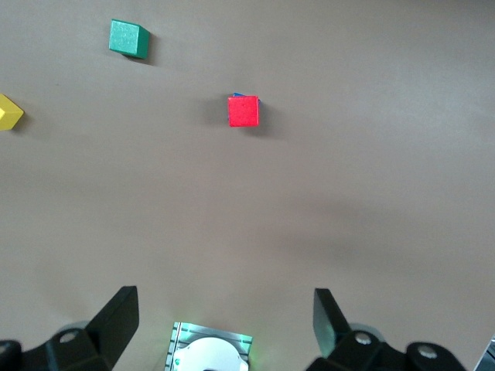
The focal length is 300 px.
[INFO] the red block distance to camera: 50.4 cm
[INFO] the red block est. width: 5.2 cm
